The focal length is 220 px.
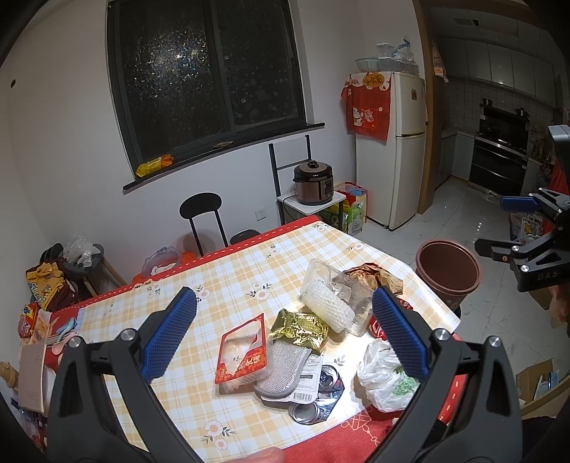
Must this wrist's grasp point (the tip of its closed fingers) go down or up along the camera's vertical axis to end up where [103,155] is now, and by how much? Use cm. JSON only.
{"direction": "up", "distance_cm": 47.0}

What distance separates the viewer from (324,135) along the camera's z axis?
1754mm

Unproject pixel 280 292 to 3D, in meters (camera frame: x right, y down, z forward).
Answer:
(-0.012, 0.170, 0.567)

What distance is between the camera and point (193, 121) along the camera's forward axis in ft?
4.157

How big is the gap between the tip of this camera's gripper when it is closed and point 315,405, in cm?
32.8

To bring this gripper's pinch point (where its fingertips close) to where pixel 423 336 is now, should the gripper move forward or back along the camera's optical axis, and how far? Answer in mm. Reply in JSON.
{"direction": "back", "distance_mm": 64}

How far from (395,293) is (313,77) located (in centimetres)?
170.0

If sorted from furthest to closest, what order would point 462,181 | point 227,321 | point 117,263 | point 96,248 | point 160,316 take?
point 462,181
point 117,263
point 96,248
point 227,321
point 160,316

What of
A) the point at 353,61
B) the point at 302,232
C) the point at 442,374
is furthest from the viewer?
the point at 353,61

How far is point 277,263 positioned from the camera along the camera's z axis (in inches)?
26.11

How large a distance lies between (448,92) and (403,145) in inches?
98.27

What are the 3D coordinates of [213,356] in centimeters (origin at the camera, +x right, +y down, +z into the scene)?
(-16.3, 29.3, 42.3)

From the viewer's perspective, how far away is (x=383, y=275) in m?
0.472

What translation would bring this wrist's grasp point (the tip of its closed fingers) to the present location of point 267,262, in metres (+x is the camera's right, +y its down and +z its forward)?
(-0.055, 0.070, 0.543)

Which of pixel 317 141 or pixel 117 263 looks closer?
pixel 117 263

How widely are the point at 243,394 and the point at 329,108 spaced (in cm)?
194.8

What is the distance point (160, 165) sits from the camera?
45.26 inches

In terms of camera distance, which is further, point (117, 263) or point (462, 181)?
point (462, 181)

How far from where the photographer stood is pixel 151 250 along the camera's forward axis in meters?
1.327

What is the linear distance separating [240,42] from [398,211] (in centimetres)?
189.6

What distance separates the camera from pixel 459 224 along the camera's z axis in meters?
1.757

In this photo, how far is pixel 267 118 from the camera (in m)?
1.583

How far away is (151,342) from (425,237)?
6.945 ft

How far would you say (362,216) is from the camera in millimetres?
1871

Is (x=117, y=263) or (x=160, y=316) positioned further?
(x=117, y=263)

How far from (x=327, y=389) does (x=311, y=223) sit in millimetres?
588

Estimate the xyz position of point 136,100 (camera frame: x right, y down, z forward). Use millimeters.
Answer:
(-944, -811, 973)
